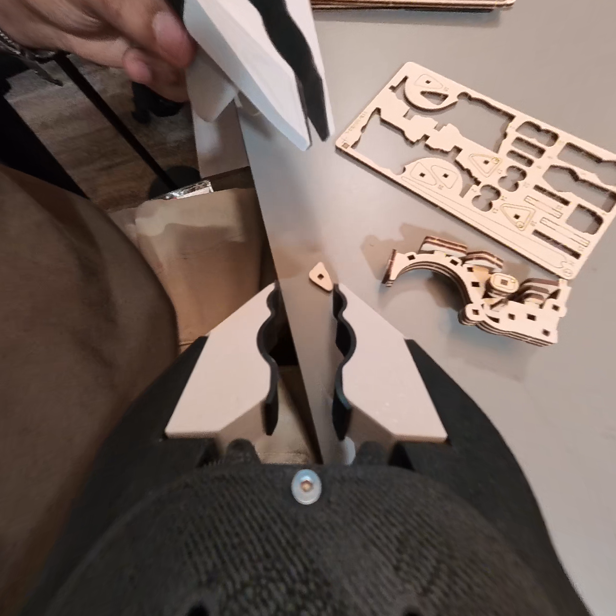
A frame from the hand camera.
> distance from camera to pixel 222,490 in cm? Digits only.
4.9
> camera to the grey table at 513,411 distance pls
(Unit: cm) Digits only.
13.4
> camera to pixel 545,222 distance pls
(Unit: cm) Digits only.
15.4
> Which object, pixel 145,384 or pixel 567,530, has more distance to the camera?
pixel 145,384
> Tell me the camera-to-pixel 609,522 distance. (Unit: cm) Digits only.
12.0
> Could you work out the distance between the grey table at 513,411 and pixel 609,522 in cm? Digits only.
5.8
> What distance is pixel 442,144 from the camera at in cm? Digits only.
17.3
